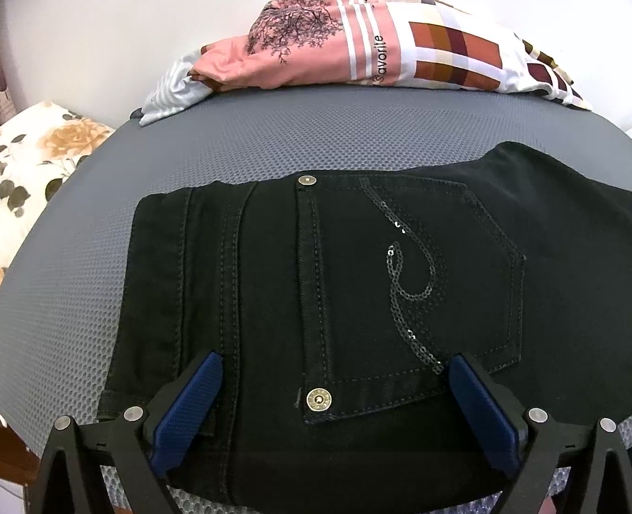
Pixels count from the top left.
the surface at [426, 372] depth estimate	103 mm
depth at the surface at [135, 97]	516 mm
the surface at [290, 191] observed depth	154 mm
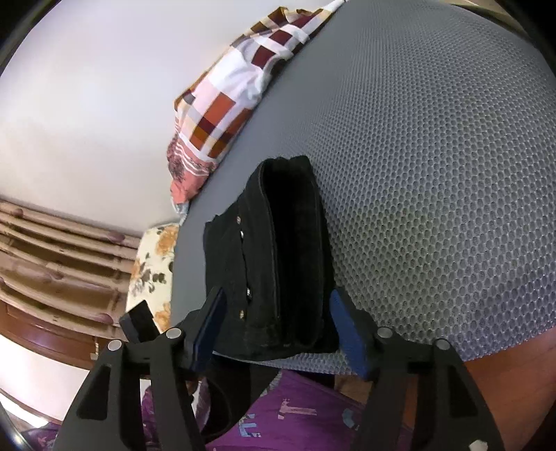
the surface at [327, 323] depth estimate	153 mm
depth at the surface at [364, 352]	64 mm
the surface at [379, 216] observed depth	150 mm
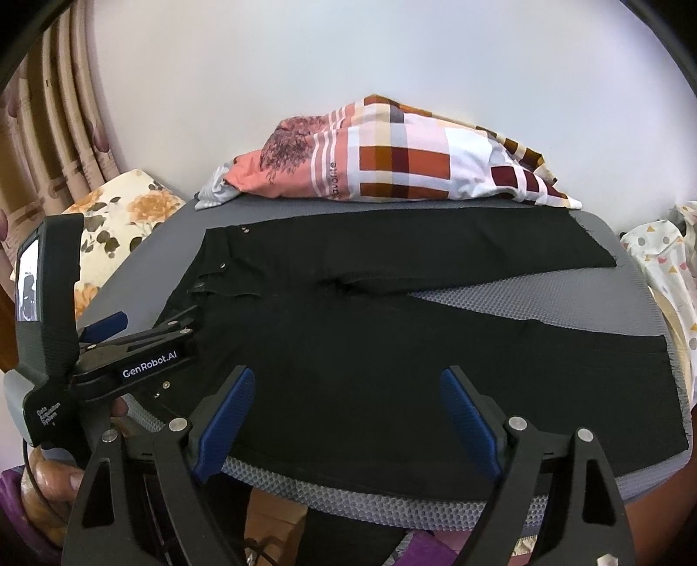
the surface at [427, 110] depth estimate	497 mm
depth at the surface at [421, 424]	206 mm
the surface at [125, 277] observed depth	479 mm
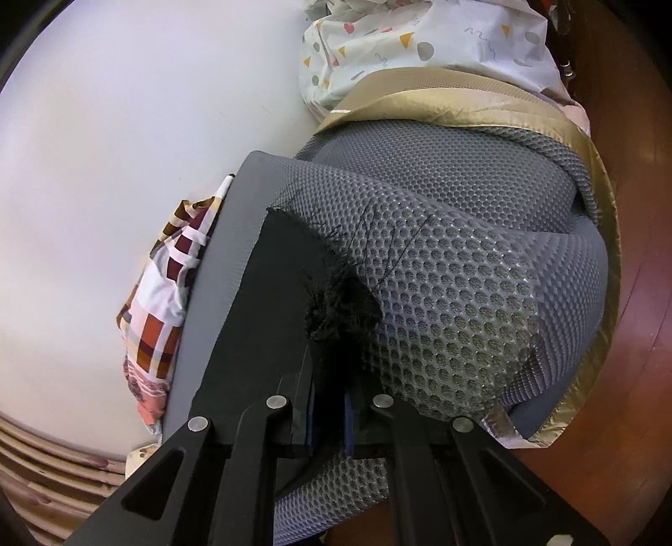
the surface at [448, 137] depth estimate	192 mm
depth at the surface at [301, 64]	454 mm
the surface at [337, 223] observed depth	160 mm
